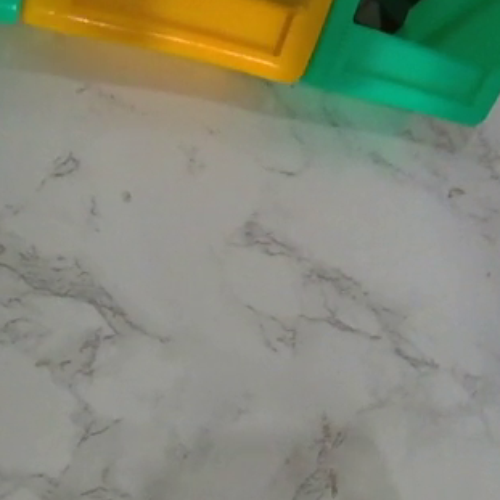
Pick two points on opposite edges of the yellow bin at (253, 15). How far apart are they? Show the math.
Actual size ~ 12.1 cm
Edge pixels: (23, 14), (325, 14)
Size in pixels = 325 - 23 = 302 px
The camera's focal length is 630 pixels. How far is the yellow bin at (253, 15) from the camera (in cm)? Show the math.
Distance = focal length * actual size / size in pixels = 630 * 12.1 / 302 = 25.2 cm
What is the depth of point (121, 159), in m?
0.26
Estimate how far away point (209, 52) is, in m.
0.25
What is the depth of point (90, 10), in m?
0.23
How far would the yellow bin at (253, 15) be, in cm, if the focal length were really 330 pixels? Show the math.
Distance = focal length * actual size / size in pixels = 330 * 12.1 / 302 = 13.2 cm
